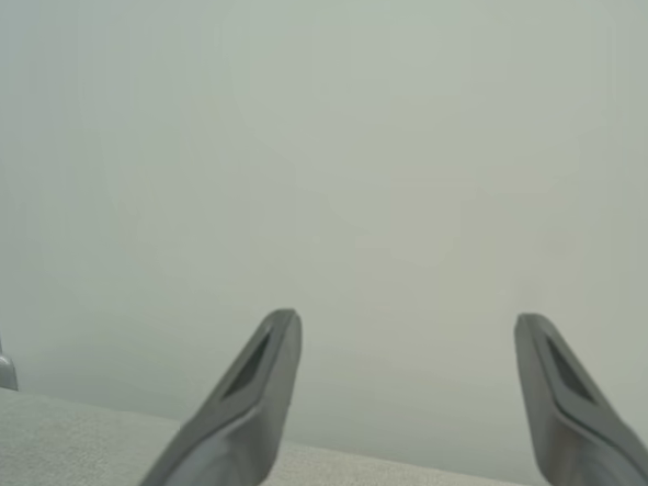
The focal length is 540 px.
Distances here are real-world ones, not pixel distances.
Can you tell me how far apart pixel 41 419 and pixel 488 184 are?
1.662 feet

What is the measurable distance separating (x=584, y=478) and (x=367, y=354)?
2.020 feet

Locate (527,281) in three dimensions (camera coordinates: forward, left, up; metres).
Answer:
(0.578, -0.227, -0.043)

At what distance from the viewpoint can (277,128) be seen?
65.3 cm

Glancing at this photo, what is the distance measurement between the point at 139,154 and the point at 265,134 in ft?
0.612

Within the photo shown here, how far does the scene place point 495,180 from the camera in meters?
0.569

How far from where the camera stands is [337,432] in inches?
28.23

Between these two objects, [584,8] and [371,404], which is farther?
[371,404]

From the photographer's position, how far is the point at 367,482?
46.1cm

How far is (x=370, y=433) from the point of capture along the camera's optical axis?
698 millimetres

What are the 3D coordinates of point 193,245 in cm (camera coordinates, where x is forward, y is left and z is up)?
(73.8, 17.1, -0.4)

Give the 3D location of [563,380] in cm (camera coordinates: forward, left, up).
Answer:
(8.4, -4.0, -2.3)

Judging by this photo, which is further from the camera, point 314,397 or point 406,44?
point 314,397

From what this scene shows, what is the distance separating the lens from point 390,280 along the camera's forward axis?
2.100 feet

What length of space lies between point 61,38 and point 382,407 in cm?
63.0

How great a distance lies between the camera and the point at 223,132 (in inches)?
26.85

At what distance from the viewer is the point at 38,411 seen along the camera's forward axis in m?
0.555

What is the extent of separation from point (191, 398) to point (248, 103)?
1.410ft

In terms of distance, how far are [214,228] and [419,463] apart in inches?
16.01

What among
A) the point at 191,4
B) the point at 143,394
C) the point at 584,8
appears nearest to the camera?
the point at 584,8

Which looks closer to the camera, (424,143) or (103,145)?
(424,143)

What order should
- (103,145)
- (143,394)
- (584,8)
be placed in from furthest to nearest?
(143,394)
(103,145)
(584,8)

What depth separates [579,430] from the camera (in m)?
0.073
